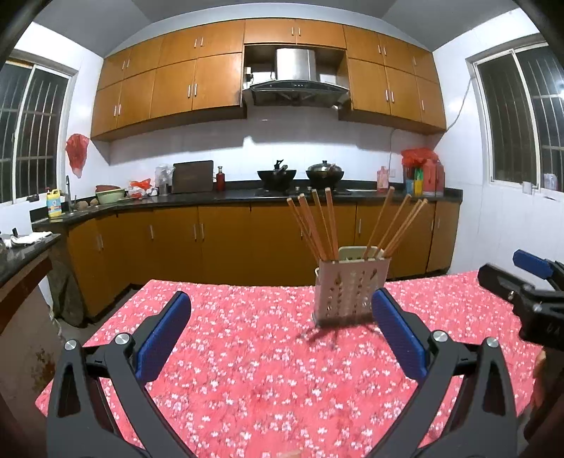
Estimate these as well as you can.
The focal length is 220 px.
The surface at x=402, y=193 and the surface at x=379, y=189 are 0.9 feet apart.
The camera sees the surface at x=456, y=165 at a depth of 5.1 feet.
Compared with the surface at x=143, y=205, the surface at x=379, y=189 is farther from the lens by 1.8 feet.
The camera sees the surface at x=173, y=152 at a depth of 6.1 feet.
Of the pair the surface at x=294, y=357 and the surface at x=164, y=171, the one farther out is the surface at x=164, y=171.
Measured in 3D, the distance from the surface at x=164, y=171 to the surface at x=143, y=205 is 1.7 feet.
Relative to the camera, the surface at x=402, y=193 sits at a depth of 5.6 feet.
